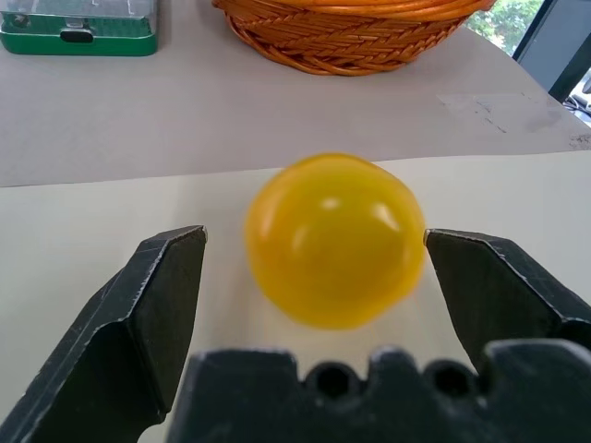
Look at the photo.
How far into the scene is the point at [189, 270], counting from the camera? Report lengths in cm. Just the number. Answer: 9
How long would a straight line from the point at [189, 270] to the point at [179, 16] be? Report lengths in cm. Just the number. Answer: 25
Checking: how far is the point at [409, 247] from my camera right now? Report lengths in cm. Just the number. Answer: 9
farther from camera: the point at [473, 69] or the point at [224, 337]? Answer: point at [473, 69]
